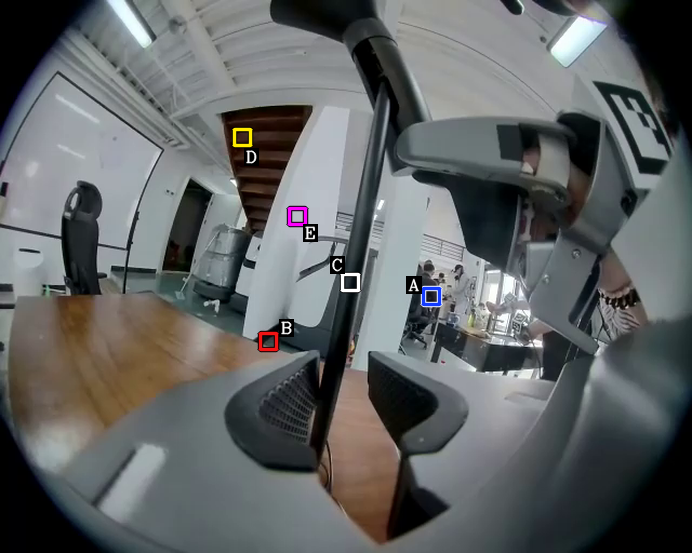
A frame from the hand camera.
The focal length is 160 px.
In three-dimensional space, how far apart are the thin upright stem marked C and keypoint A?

243 cm

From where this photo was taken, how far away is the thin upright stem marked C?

9 cm

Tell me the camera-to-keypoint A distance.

216 cm

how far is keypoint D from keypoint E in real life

168 cm

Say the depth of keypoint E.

153 cm

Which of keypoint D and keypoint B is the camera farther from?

keypoint D

